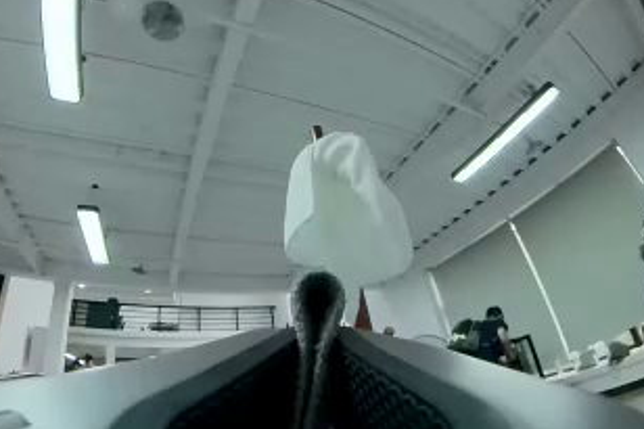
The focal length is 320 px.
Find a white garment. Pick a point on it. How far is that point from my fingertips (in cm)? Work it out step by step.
Where the fingertips would meet: at (302, 326), depth ~ 10.7 cm
White garment: at (346, 210), depth ~ 55.4 cm
Forward = object depth - fingertip depth = 55.4 - 10.7 = 44.7 cm
Right of the fingertips ~ 5.0 cm
Down from the fingertips ~ 0.4 cm
Distance = sqrt(forward**2 + right**2 + down**2) = sqrt(44.7**2 + 5.0**2 + 0.4**2) = 45.0 cm
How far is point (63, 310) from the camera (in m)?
3.333
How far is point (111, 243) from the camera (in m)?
3.390
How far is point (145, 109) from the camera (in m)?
2.009
